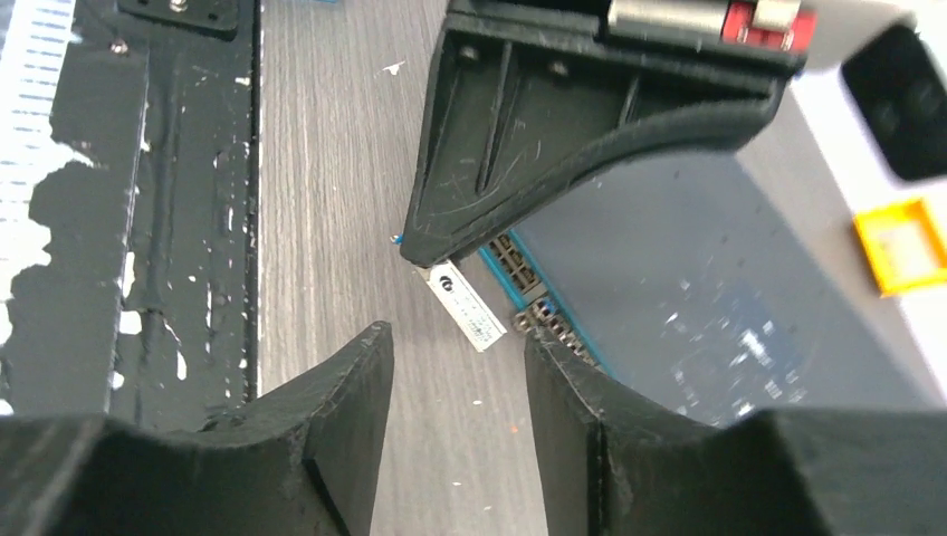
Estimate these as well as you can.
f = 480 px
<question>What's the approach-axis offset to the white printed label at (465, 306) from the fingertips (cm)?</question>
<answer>2 centimetres</answer>
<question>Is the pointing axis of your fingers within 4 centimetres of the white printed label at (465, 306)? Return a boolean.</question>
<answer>true</answer>
